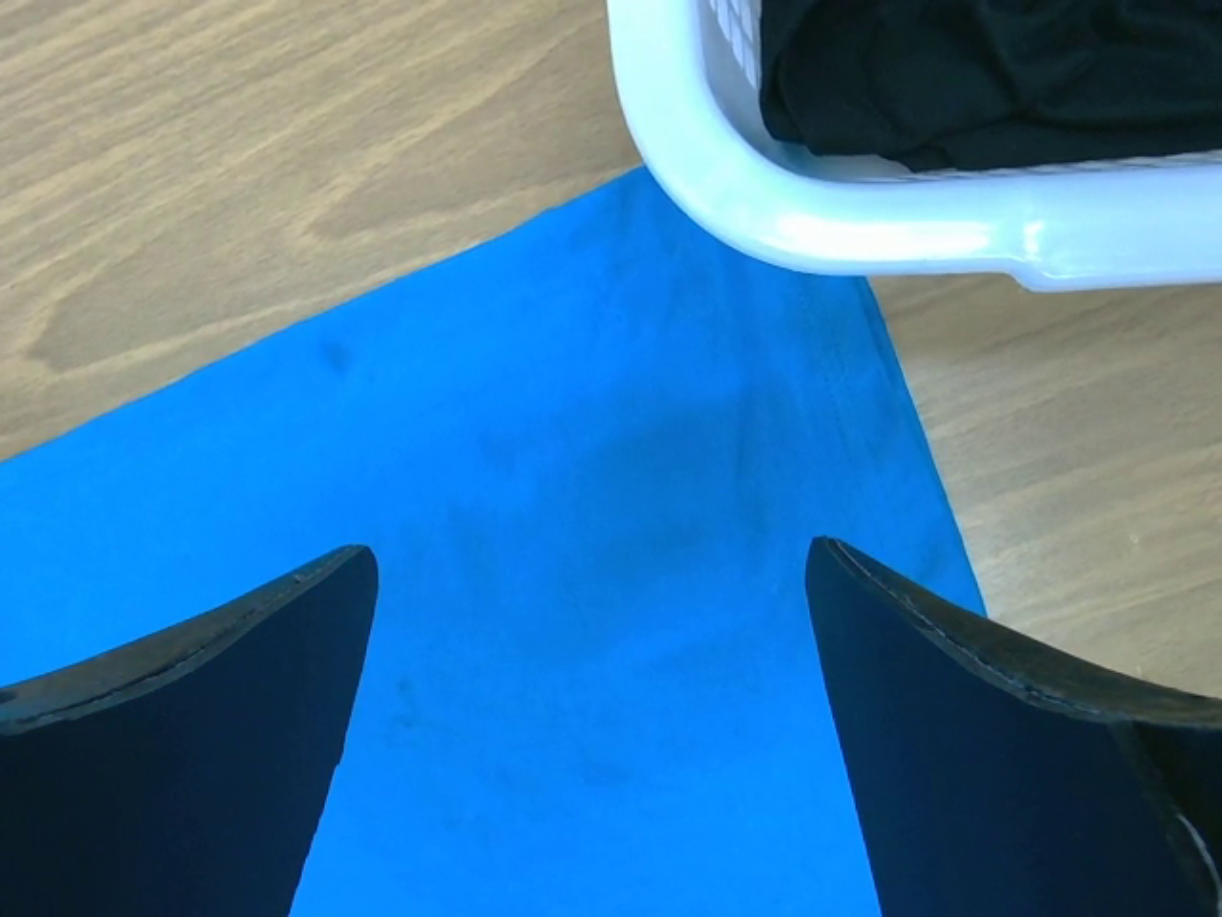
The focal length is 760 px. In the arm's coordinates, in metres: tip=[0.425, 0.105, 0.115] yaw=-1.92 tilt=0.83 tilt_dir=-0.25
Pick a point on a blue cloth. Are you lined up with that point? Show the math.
Blue cloth: at (592, 428)
Spot straight below the gripper: (630, 514)
Offset right in the picture ~ -0.011 m
Offset up in the picture ~ 0.027 m
Picture right, in the arm's axes = (cos(yaw), sin(yaw)) = (cos(-1.92), sin(-1.92)) = (-0.342, -0.940)
Picture up, in the arm's axes = (-sin(yaw), cos(yaw)) = (0.940, -0.342)
Move = offset right * picture right + offset up * picture up = -0.011 * (-0.342, -0.940) + 0.027 * (0.940, -0.342) = (0.029, 0.001) m
Goal = tip + move = (0.425, 0.105) + (0.029, 0.001) = (0.454, 0.106) m
Distance to move = sqrt(0.029**2 + 0.001**2) = 0.029 m
Lined up (within 0.02 m)? 0.029 >= 0.02, so no
